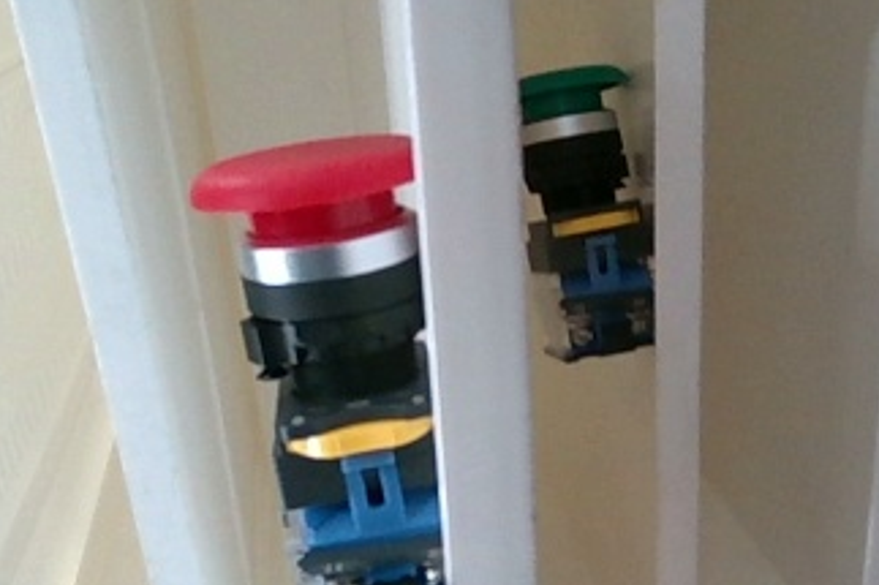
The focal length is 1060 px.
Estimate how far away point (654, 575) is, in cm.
29.7
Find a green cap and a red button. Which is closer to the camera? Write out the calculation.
Green cap: pixel (567, 91), depth ≈ 27.8 cm
Red button: pixel (325, 191), depth ≈ 16.6 cm
Depths: 16.6 < 27.8
Closer: red button
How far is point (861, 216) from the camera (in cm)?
29.5
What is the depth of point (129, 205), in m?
0.226
